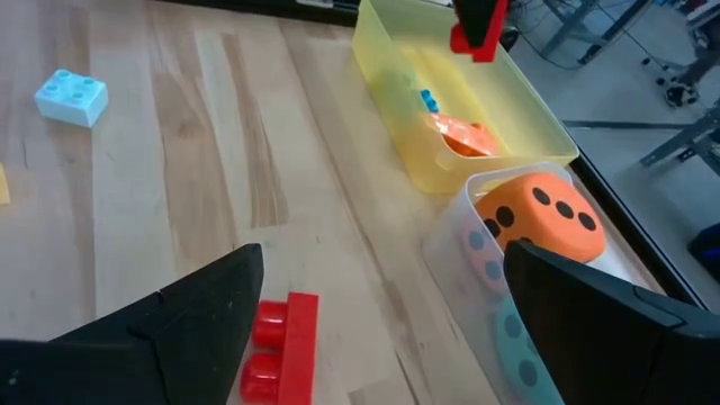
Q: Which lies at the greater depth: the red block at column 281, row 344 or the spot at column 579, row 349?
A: red block at column 281, row 344
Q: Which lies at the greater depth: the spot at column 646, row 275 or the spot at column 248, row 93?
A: spot at column 646, row 275
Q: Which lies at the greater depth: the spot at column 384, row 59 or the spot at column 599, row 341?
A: spot at column 384, row 59
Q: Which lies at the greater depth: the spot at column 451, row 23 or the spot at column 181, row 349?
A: spot at column 451, row 23
